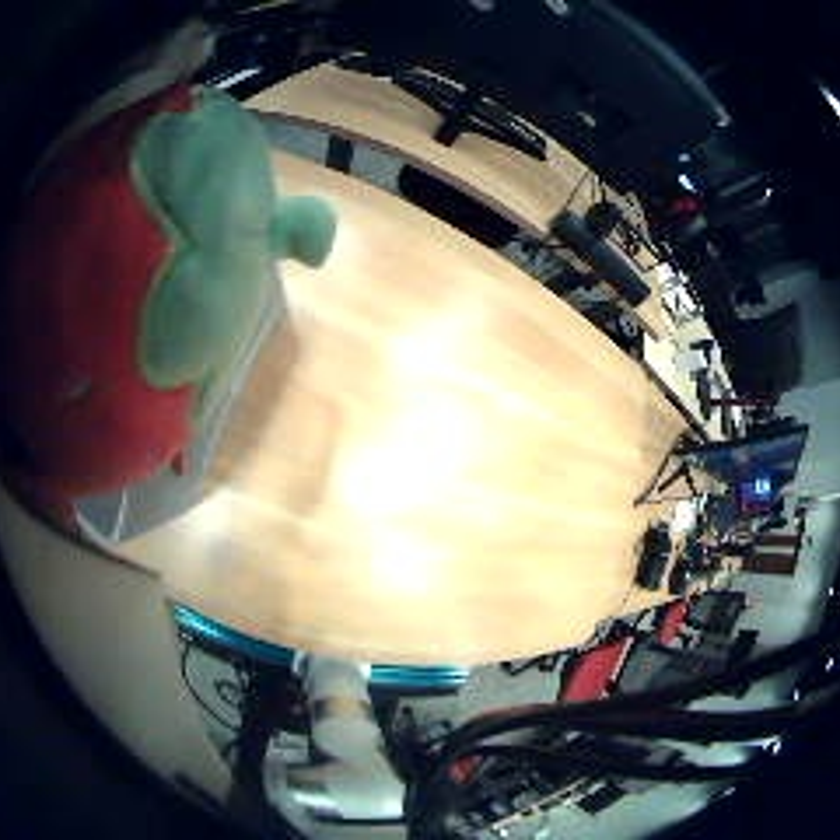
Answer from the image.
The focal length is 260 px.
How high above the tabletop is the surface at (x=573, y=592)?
Relative to the tabletop, the height of the surface at (x=573, y=592) is 0.0 cm.
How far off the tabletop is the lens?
The lens's height over the tabletop is 36.5 cm.
